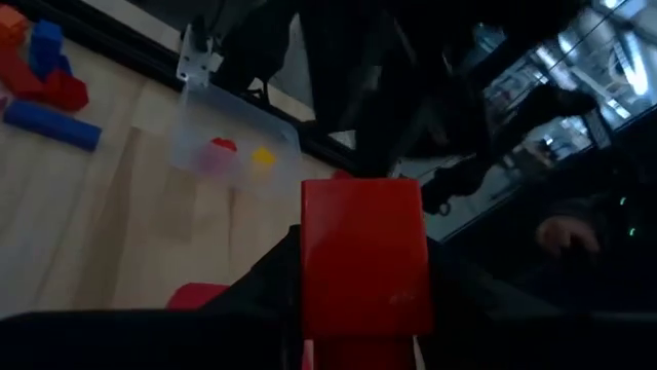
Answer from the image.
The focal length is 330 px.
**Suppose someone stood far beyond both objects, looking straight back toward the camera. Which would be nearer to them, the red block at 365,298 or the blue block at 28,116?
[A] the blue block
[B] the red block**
[A] the blue block

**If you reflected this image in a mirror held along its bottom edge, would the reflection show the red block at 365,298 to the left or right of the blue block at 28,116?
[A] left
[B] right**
[B] right

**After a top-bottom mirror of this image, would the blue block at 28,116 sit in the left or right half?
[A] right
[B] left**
[B] left

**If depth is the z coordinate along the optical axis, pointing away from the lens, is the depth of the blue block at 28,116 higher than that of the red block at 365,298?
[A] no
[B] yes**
[B] yes

